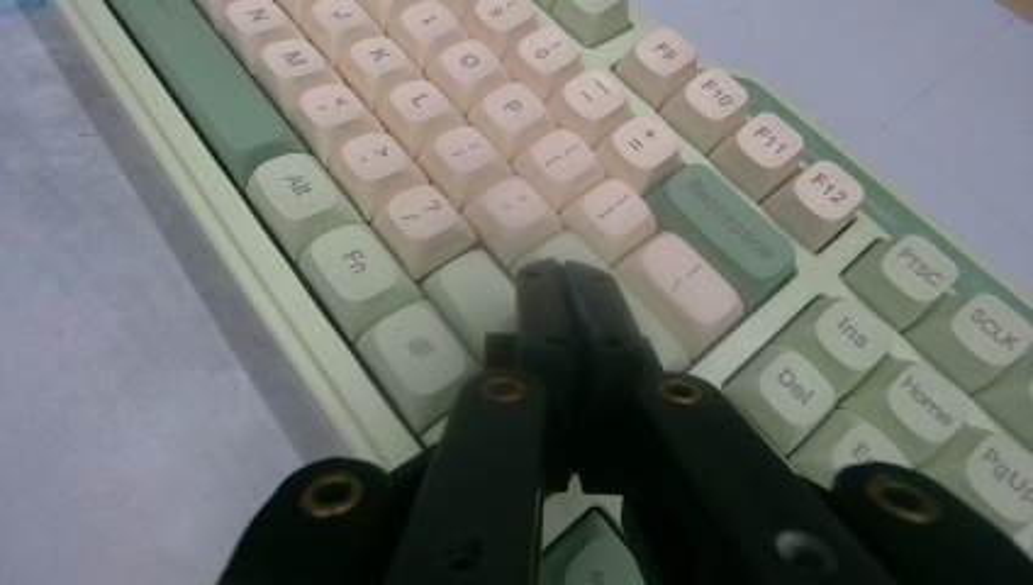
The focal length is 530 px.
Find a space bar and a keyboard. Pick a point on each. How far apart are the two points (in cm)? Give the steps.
Space bar: at (242, 127), depth ~ 12.2 cm
Keyboard: at (408, 147), depth ~ 13.0 cm
Difference in the image plane ~ 3.7 cm
Depth difference = 13.0 - 12.2 = 0.8 cm
Distance = sqrt(difference in the image plane**2 + depth difference**2) = sqrt(3.7**2 + 0.8**2) = 3.8 cm
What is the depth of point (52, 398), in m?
0.114
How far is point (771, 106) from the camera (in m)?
0.152
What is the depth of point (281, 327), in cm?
11.0
